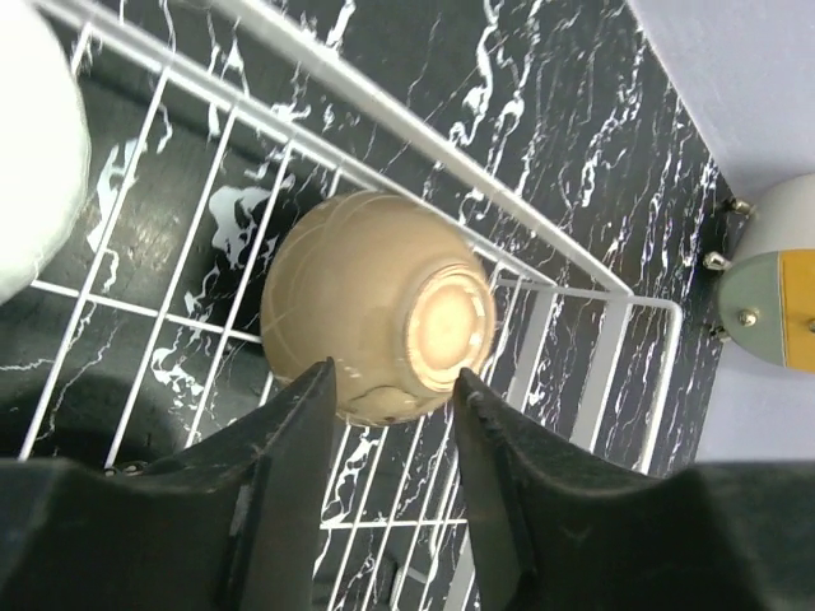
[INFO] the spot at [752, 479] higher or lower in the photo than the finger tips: Lower.
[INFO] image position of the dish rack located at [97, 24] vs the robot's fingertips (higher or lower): Higher.
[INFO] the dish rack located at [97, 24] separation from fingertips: 0.144 m.
